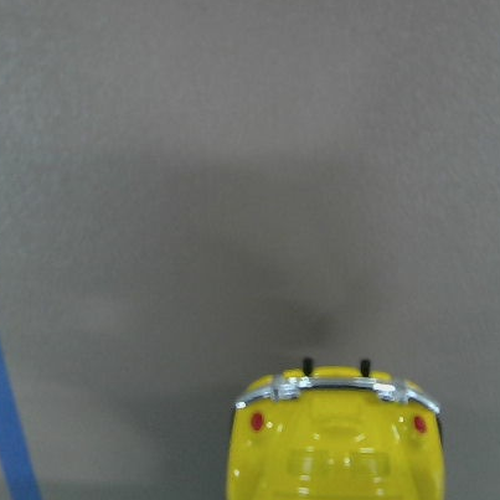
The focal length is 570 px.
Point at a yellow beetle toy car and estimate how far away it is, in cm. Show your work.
Location: (335, 444)
Edges: (231, 444), (441, 444)
Size in pixels = 441 - 231 = 210 px
Actual size ≈ 4.1 cm
Depth = focal length * actual size / size in pixels = 570 * 4.1 / 210 = 11.1 cm
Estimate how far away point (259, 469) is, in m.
0.107
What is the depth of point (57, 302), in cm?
15.0
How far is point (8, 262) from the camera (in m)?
0.144
